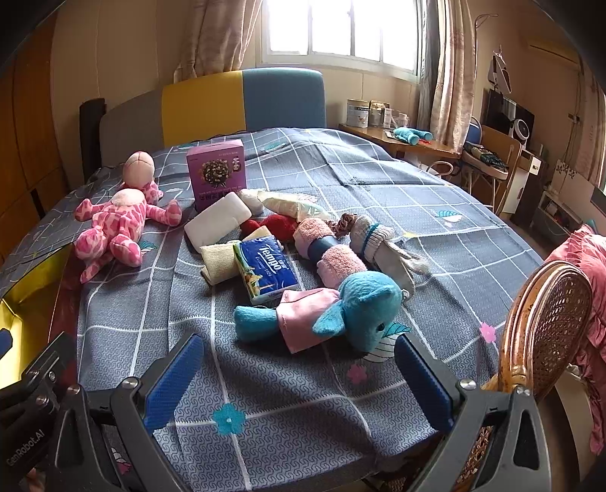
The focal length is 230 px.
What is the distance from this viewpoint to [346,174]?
1.801ft

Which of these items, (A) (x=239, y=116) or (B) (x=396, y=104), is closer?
(A) (x=239, y=116)

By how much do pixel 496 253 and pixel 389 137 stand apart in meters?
0.82

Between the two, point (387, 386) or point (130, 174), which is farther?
point (130, 174)

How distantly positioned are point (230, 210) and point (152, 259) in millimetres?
139

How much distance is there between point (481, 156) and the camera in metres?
1.17

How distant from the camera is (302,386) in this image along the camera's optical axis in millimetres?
155

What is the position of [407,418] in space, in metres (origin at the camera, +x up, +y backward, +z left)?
(-0.141, -0.140, -0.088)

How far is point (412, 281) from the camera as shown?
24.1cm

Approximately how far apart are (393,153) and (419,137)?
18.0cm

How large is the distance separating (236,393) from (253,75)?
1113 mm

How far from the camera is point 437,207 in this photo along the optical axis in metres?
0.46

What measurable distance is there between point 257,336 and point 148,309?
0.15 m

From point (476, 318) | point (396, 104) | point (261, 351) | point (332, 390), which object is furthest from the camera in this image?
point (396, 104)

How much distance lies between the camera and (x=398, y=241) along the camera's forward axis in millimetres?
332

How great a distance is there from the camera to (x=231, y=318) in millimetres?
226

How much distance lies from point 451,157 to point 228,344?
1.28 meters

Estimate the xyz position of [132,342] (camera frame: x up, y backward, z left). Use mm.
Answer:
(-99, -183, 182)

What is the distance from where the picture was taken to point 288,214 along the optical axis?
1.117ft

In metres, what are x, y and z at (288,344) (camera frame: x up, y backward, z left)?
(-0.083, -0.185, 0.012)

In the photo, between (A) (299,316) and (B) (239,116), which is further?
(B) (239,116)

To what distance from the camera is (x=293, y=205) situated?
33.2cm

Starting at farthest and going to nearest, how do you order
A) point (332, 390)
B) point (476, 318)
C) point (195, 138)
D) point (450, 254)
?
point (195, 138), point (450, 254), point (476, 318), point (332, 390)
